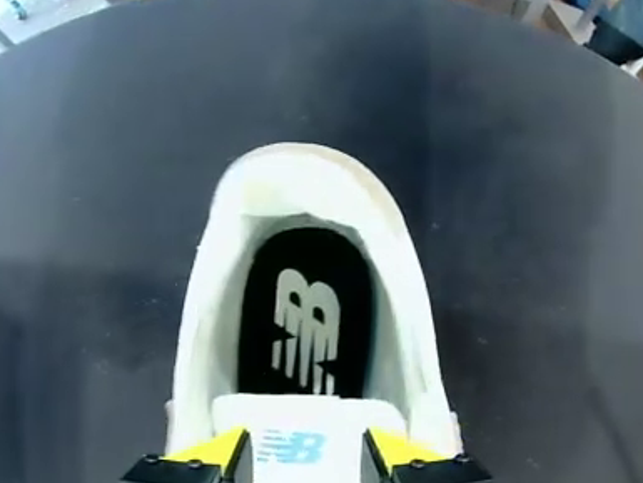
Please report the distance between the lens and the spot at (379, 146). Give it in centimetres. 22.1
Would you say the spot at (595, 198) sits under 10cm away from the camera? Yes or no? no
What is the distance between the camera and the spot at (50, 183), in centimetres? 22.7
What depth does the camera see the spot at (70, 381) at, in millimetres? 186
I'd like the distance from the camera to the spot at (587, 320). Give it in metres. 0.187
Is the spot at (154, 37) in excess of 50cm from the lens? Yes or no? no
